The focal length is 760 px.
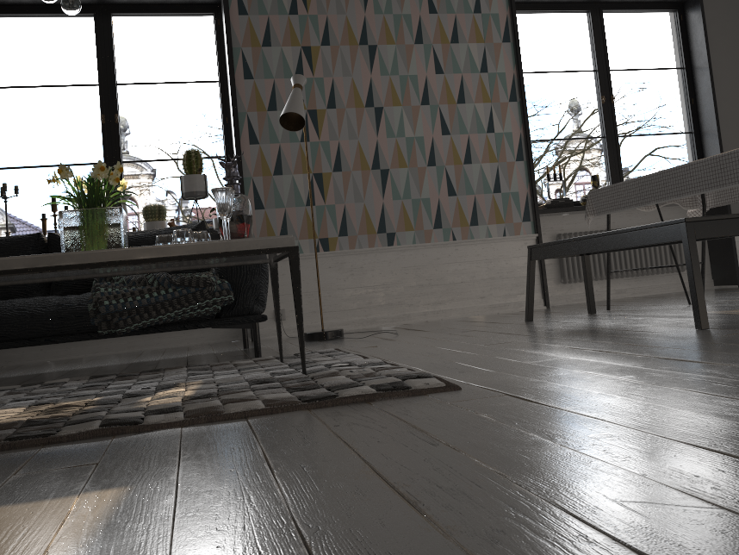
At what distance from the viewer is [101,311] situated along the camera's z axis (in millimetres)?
3632

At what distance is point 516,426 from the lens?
1.51 m

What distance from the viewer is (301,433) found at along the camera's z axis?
1665 millimetres

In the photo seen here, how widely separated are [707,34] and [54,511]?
6812 millimetres

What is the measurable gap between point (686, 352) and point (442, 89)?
156 inches

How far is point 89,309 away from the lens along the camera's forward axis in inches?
145

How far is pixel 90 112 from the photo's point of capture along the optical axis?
34.8 m

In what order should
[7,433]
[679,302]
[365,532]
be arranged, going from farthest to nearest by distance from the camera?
[679,302], [7,433], [365,532]

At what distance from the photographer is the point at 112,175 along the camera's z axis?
9.28ft

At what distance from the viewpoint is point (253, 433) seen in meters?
1.75

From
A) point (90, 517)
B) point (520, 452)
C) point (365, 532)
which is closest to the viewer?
point (365, 532)

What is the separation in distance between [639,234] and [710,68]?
12.6 feet

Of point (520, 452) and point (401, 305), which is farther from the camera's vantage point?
point (401, 305)

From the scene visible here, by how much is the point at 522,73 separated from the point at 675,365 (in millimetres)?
4374

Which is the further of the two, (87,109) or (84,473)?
(87,109)

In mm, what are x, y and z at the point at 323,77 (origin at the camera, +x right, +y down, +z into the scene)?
(-352, -1529, 5738)

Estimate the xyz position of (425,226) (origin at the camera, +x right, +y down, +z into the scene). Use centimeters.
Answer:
(44, -40, 588)

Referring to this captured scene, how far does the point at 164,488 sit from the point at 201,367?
218 cm

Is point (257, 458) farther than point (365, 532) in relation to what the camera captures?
Yes

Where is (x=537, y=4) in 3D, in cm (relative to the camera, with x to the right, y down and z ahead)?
(144, -234, 638)

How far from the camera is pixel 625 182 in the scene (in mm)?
4518

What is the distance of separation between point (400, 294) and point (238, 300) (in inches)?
83.2

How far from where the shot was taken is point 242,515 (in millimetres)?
1080
